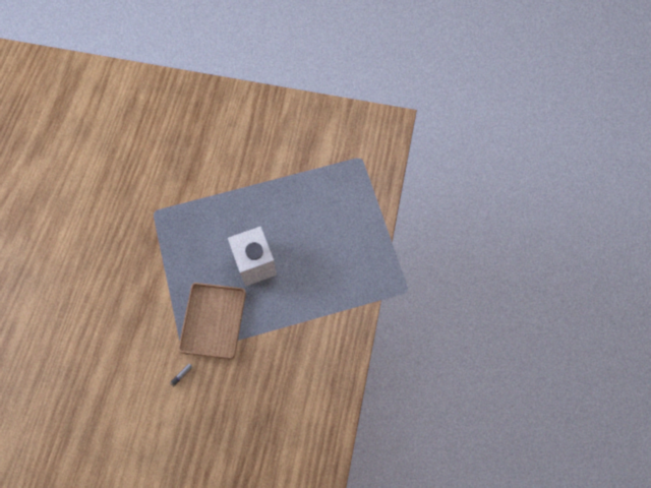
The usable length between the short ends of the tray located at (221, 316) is 118 mm.
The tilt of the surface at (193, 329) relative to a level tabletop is 0 degrees.
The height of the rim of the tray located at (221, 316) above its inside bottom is 13 mm.
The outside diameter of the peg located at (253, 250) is 29 mm.
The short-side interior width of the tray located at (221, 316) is 90 mm.
